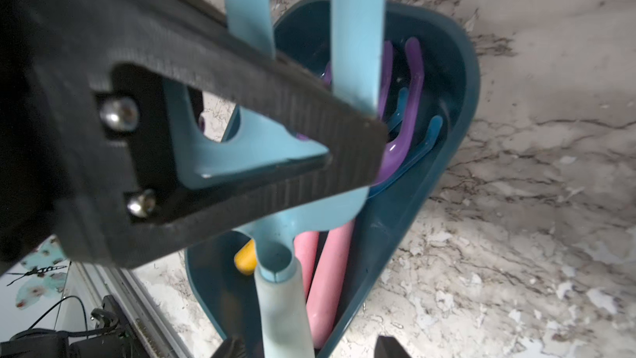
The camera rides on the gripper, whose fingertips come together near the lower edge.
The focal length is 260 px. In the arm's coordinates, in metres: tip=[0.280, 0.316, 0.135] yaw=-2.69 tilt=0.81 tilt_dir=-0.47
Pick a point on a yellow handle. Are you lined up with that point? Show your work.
Yellow handle: at (246, 260)
Where the gripper would land if lowered straight down: (392, 300)
Error right in the image ≈ -0.131 m
Error up in the image ≈ 0.026 m
Image right, in the arm's axes = (cos(yaw), sin(yaw)) = (cos(-2.69), sin(-2.69)) = (-0.900, -0.436)
Image up, in the arm's axes = (-sin(yaw), cos(yaw)) = (0.436, -0.900)
Move = error right × image right + error up × image up = -0.131 × (-0.900, -0.436) + 0.026 × (0.436, -0.900) = (0.129, 0.034) m
Goal = tip + move = (0.280, 0.316) + (0.129, 0.034) = (0.409, 0.350) m
Length of the move = √(0.129² + 0.034²) = 0.133 m
Lined up (within 0.02 m)? 0.133 ≥ 0.02, so no
